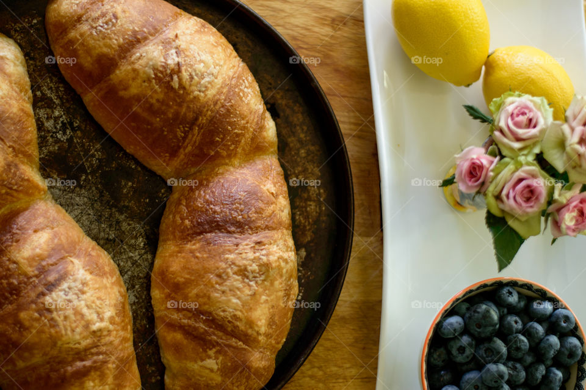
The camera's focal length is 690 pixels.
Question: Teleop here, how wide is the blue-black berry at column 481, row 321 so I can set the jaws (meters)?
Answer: 0.019 meters

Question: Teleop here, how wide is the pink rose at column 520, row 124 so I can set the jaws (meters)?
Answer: 0.035 meters

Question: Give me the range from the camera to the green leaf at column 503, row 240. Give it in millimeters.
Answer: 397 millimeters

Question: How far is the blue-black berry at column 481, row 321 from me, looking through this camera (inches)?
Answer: 15.6 inches

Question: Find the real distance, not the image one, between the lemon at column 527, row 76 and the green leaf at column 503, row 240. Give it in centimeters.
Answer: 10.3 centimeters

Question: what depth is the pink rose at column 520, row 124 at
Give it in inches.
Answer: 14.6 inches

